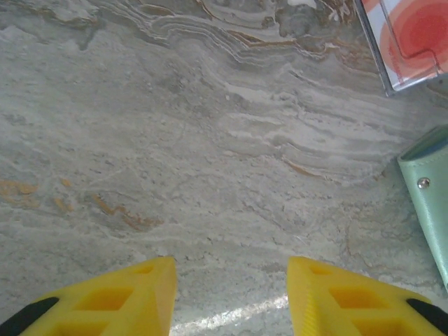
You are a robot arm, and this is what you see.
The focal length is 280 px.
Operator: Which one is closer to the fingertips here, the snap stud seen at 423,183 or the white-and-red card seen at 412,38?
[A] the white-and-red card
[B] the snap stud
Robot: B
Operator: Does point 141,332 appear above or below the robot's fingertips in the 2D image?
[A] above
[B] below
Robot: B
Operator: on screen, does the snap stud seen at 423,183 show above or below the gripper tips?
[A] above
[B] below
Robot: A
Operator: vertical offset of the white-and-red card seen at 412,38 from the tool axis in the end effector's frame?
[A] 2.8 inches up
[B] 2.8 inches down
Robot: A
